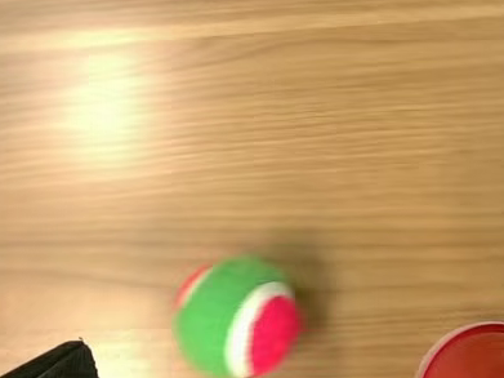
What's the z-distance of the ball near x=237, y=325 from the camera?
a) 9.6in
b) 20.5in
a
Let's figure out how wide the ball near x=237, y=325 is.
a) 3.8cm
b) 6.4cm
b
